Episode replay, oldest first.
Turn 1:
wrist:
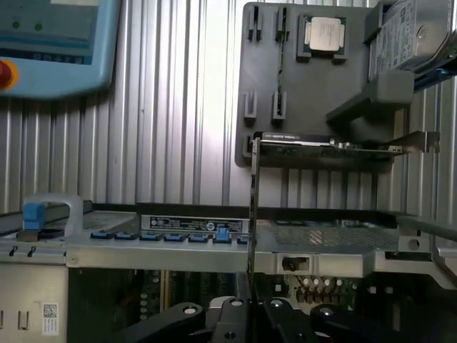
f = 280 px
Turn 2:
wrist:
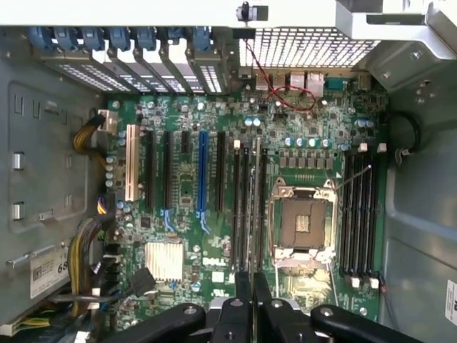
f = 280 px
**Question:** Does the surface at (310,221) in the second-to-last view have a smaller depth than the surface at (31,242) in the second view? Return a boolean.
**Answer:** False

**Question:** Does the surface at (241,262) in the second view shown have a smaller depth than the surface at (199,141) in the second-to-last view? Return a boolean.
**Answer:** True

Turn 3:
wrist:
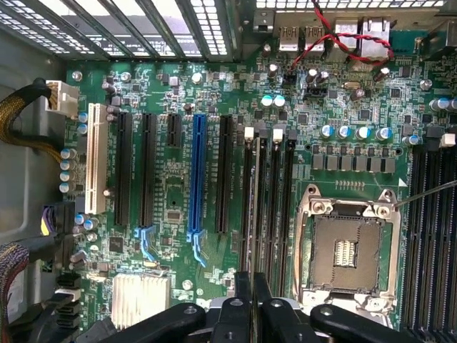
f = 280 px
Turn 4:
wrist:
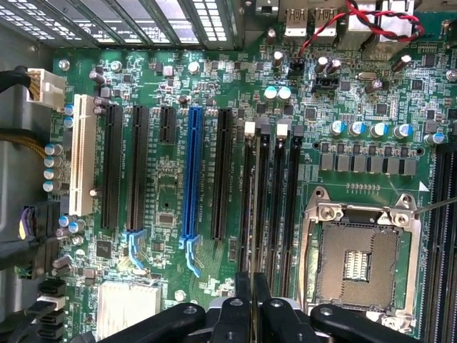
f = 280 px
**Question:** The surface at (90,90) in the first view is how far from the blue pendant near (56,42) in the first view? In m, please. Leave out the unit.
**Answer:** 0.074

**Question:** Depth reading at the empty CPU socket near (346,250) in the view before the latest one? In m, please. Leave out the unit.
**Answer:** 0.214

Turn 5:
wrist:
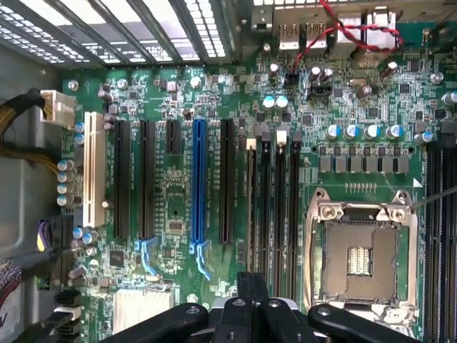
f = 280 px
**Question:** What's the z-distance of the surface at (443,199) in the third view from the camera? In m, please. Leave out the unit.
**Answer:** 0.202

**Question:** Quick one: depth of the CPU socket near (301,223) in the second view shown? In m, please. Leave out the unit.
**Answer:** 0.323

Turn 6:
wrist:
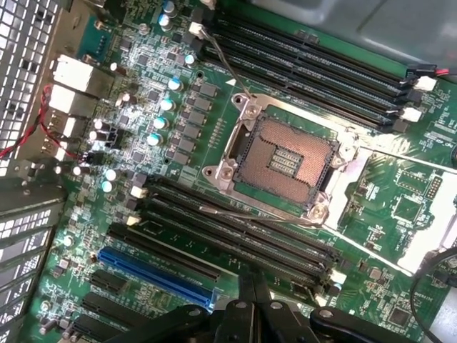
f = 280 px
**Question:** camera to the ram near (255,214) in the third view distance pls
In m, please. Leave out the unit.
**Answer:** 0.216

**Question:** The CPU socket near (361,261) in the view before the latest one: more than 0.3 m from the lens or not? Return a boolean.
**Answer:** False

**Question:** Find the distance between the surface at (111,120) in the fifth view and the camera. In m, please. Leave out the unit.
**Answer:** 0.213

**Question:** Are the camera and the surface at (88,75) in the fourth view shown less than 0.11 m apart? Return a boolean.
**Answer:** False

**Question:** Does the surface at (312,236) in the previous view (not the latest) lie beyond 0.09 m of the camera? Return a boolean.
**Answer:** True

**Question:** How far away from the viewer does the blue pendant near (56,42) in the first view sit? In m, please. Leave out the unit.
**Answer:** 0.349

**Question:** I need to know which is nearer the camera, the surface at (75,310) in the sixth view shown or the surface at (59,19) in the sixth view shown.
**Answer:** surface at (59,19) in the sixth view shown

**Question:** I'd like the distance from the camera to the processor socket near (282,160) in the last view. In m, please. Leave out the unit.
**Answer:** 0.201

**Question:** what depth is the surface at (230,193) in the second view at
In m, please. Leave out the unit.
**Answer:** 0.327

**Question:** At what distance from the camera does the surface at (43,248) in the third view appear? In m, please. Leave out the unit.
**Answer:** 0.172

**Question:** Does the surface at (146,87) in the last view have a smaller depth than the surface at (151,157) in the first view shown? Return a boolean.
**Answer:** True

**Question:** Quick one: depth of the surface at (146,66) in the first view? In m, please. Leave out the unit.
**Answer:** 0.382

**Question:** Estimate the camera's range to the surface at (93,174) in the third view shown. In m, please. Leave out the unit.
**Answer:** 0.216

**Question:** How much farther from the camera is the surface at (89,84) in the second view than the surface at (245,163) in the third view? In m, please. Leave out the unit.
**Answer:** 0.076

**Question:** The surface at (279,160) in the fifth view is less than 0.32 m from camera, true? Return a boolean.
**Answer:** True

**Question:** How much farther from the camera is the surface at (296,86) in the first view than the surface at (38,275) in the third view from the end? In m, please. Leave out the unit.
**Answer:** 0.172

